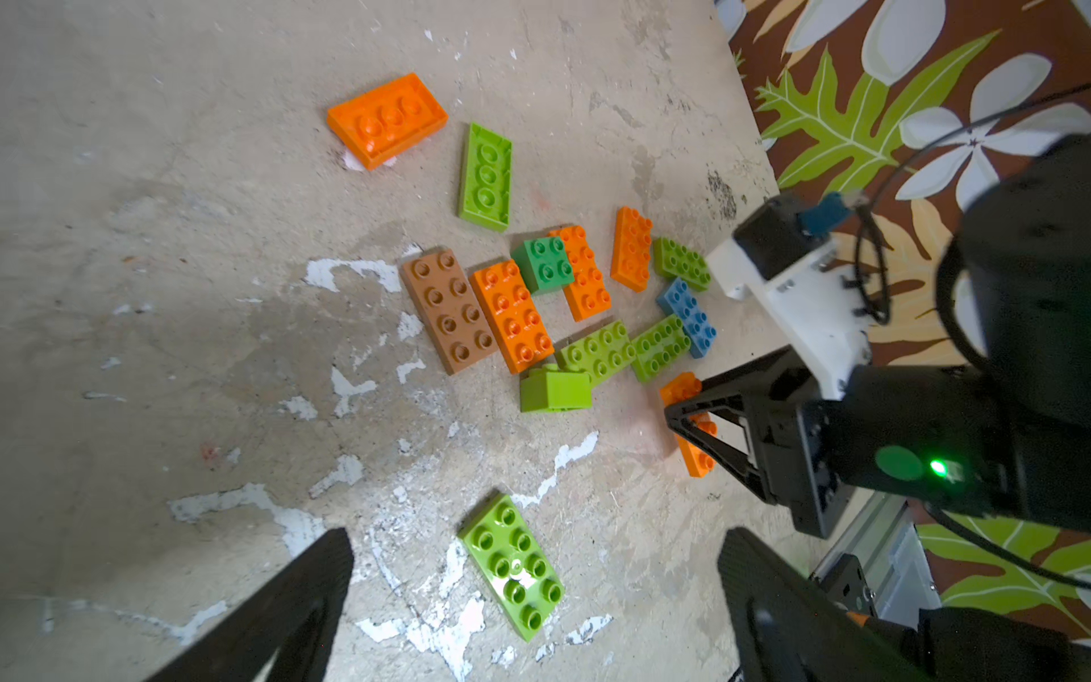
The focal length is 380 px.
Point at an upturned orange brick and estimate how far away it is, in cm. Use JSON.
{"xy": [386, 117], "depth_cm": 22.0}
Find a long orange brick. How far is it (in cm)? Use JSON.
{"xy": [513, 315], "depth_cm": 24.0}
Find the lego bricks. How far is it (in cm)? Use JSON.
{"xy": [597, 348], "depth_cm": 26.8}
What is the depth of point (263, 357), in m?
0.174
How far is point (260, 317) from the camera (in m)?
0.177
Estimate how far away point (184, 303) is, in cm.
16.3
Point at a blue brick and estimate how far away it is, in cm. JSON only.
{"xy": [688, 317], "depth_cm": 33.7}
